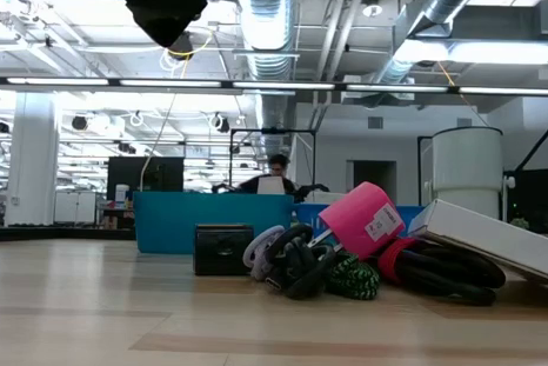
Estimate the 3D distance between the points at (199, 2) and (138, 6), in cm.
6.0
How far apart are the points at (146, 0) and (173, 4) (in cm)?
3.0
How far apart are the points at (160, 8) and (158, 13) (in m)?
0.010
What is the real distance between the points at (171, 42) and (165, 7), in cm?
8.1
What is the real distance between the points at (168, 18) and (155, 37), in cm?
3.2
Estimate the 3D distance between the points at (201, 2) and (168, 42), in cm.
10.4
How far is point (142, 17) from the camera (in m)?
0.309
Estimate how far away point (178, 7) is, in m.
0.276
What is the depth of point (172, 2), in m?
0.276
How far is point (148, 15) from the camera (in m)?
0.304
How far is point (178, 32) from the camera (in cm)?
36.0
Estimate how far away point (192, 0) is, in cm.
26.9
